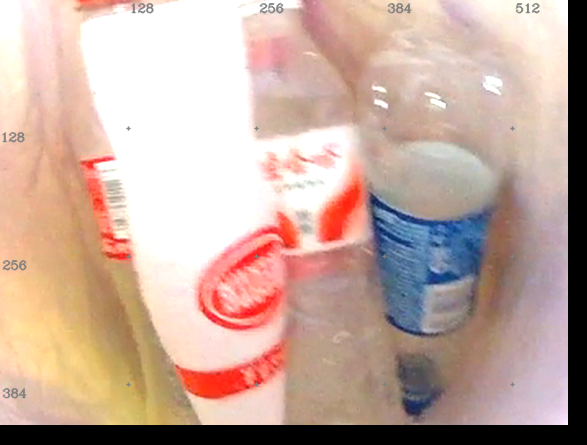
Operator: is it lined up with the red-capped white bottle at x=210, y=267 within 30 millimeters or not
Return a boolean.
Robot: false
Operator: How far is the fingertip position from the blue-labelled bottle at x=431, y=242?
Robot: around 192 millimeters
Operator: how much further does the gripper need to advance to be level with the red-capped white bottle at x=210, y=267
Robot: around 113 millimeters
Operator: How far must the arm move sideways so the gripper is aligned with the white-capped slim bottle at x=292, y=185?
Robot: right by 13 millimeters
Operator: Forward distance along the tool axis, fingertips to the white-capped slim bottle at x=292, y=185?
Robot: around 158 millimeters
